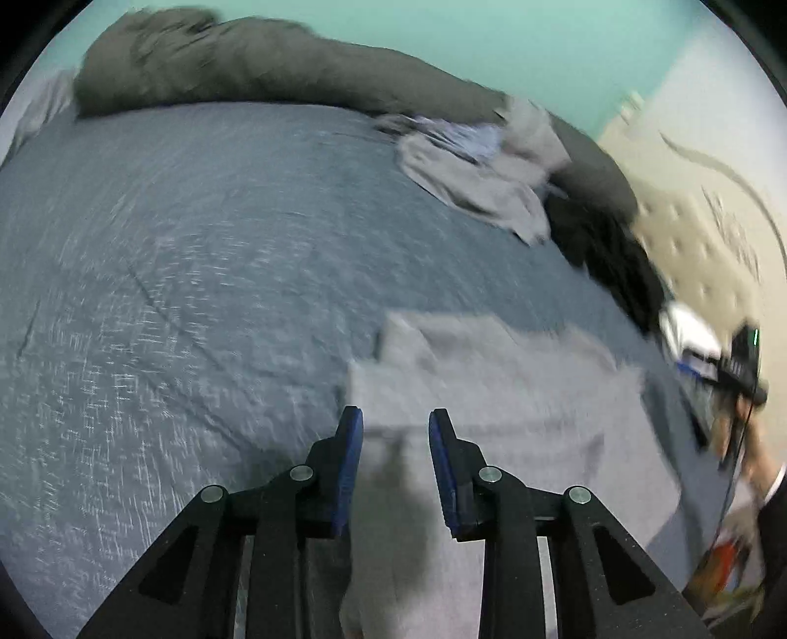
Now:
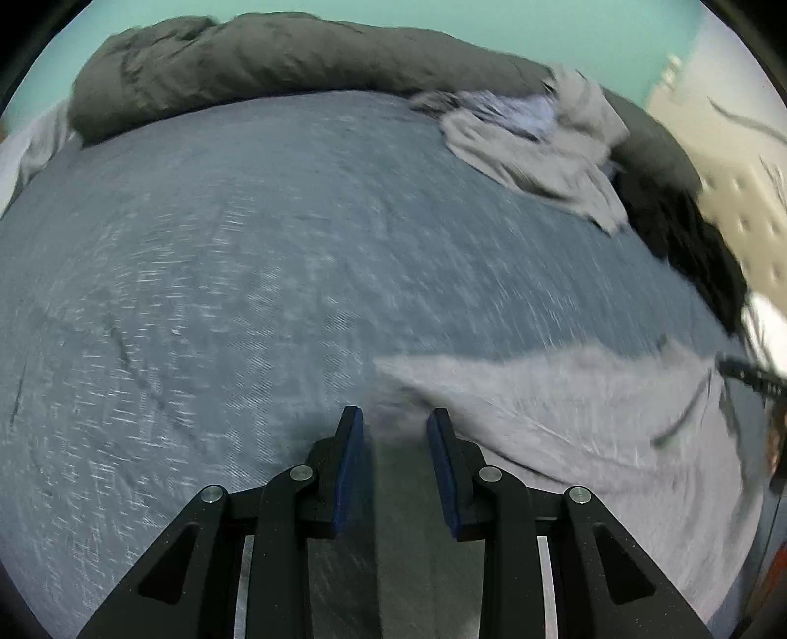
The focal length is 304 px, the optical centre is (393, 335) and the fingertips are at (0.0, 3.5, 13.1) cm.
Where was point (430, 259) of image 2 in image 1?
[375, 251]
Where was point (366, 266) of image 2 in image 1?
[332, 252]
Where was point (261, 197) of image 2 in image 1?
[254, 192]
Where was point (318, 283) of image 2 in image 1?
[299, 259]
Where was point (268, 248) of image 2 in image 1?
[261, 232]
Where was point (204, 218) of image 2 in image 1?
[209, 202]
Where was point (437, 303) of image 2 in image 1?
[379, 281]
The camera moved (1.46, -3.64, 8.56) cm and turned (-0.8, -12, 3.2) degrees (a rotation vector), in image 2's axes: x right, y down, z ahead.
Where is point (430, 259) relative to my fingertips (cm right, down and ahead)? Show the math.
In image 1: (375, 251)
Lens distortion: too large to triangulate
Depth by eye: about 22.3 cm
Right of the camera: about 2.8 cm
Down from the camera: about -5.7 cm
Offset = (right, down, depth) - fingertips = (2.8, -5.7, 22.3) - (0.0, 3.5, 13.1) = (2.8, -9.2, 9.2) cm
Would the fingertips close on that exact spot? no
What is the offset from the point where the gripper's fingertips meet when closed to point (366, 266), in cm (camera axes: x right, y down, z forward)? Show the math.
In image 1: (332, 252)
Lens distortion: too large to triangulate
Depth by eye: about 20.8 cm
Right of the camera = (x - centre x) * depth / focal length = (366 - 393) * 20.8 / 304 = -1.8 cm
Down from the camera = (y - centre y) * depth / focal length = (266 - 335) * 20.8 / 304 = -4.7 cm
Offset = (right, down, depth) - fingertips = (-1.8, -4.7, 20.8) - (0.0, 3.5, 13.1) = (-1.8, -8.2, 7.7) cm
Would the fingertips close on that exact spot? no
